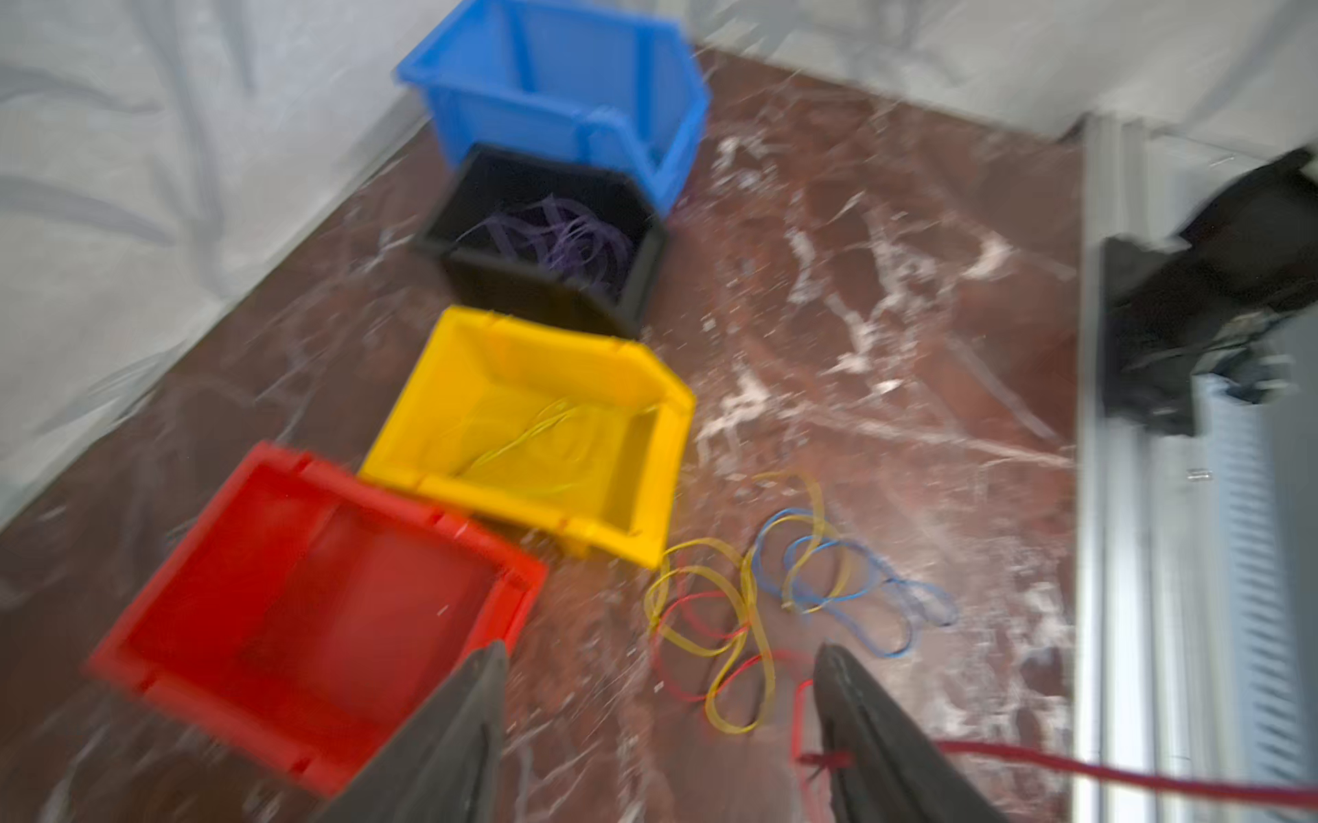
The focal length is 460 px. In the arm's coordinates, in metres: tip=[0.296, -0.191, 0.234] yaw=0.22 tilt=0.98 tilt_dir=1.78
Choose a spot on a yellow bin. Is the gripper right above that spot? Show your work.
Yellow bin: at (537, 424)
Where the gripper would land: (656, 679)
Gap right in the picture ≈ -0.094 m
Gap up in the picture ≈ 0.167 m
Picture right, in the arm's axes = (cos(yaw), sin(yaw)) = (cos(0.22), sin(0.22)) = (0.976, 0.218)
Picture up, in the arm's axes = (-sin(yaw), cos(yaw)) = (-0.218, 0.976)
Move = gap right × picture right + gap up × picture up = -0.094 × (0.976, 0.218) + 0.167 × (-0.218, 0.976) = (-0.128, 0.142) m
Goal = tip + move = (0.296, -0.191) + (-0.128, 0.142) = (0.168, -0.049) m
Distance to move = √((-0.128)² + 0.142²) = 0.191 m
Lined up (within 0.02 m)? 0.191 ≥ 0.02, so no
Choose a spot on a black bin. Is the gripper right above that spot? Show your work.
Black bin: at (505, 178)
Where the gripper would land: (656, 679)
Gap right in the picture ≈ -0.131 m
Gap up in the picture ≈ 0.365 m
Picture right, in the arm's axes = (cos(yaw), sin(yaw)) = (cos(0.22), sin(0.22)) = (0.976, 0.218)
Picture up, in the arm's axes = (-sin(yaw), cos(yaw)) = (-0.218, 0.976)
Move = gap right × picture right + gap up × picture up = -0.131 × (0.976, 0.218) + 0.365 × (-0.218, 0.976) = (-0.207, 0.328) m
Goal = tip + move = (0.296, -0.191) + (-0.207, 0.328) = (0.089, 0.137) m
Distance to move = √((-0.207)² + 0.328²) = 0.388 m
Lined up (within 0.02 m)? 0.388 ≥ 0.02, so no
